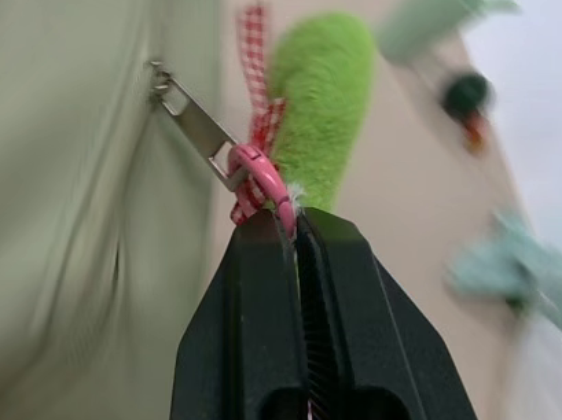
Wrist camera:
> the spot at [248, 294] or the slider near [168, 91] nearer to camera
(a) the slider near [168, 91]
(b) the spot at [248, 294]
(b)
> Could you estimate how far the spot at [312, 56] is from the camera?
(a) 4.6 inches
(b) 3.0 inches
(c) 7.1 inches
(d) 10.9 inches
(a)
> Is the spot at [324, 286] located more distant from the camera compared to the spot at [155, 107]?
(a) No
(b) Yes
(a)
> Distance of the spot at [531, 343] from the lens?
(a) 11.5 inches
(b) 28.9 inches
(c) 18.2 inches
(c)
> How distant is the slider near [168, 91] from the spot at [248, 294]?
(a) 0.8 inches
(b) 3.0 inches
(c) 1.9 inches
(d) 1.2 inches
(b)
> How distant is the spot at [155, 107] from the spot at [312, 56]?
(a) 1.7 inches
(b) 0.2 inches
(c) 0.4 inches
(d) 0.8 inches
(a)
